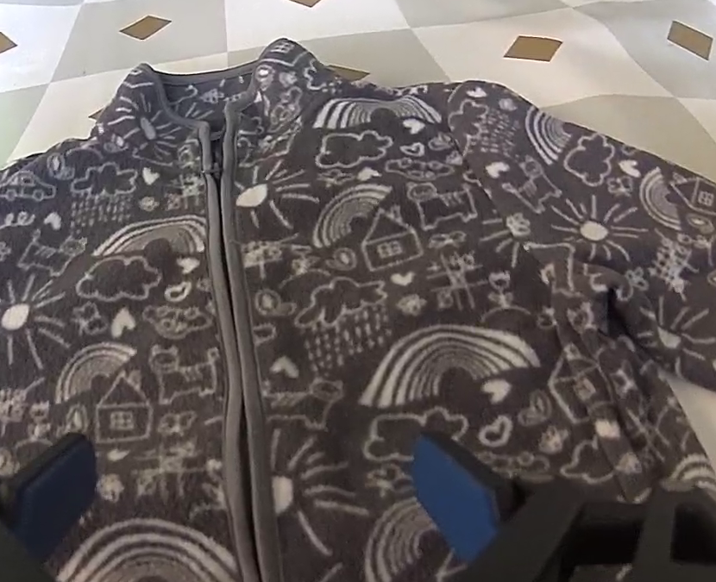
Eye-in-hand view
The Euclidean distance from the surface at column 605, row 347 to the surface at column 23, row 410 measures 27.1 centimetres.
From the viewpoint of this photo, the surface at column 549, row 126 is 39.1 centimetres away.
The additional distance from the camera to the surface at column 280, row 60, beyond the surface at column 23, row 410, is 13.2 centimetres.
